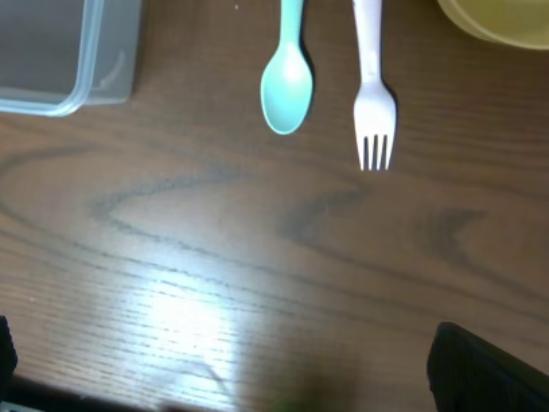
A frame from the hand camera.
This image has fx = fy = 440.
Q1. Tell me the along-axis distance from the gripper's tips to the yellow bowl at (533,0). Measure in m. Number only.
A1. 0.212

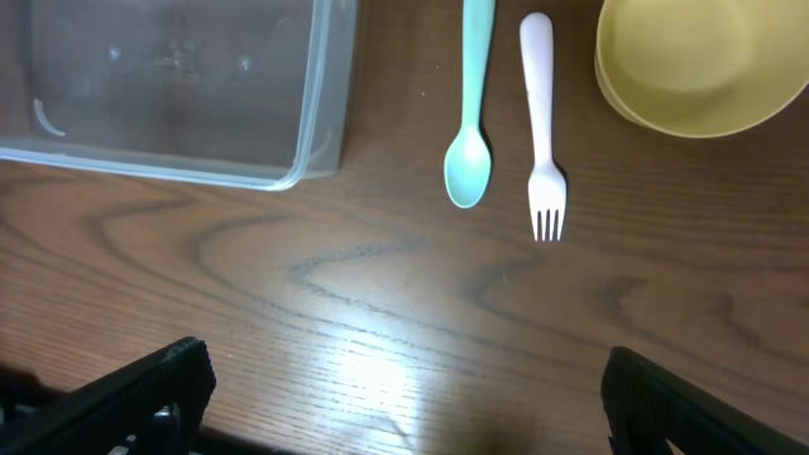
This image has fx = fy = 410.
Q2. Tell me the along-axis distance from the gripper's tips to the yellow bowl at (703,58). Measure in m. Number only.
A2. 0.222

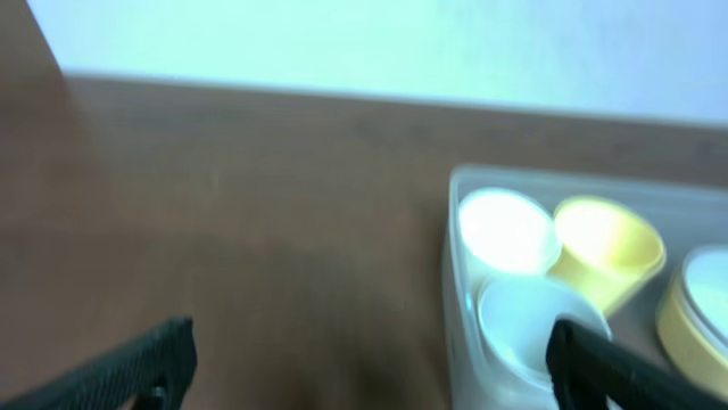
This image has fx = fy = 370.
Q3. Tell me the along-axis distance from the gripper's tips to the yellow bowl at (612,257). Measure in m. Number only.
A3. 0.177

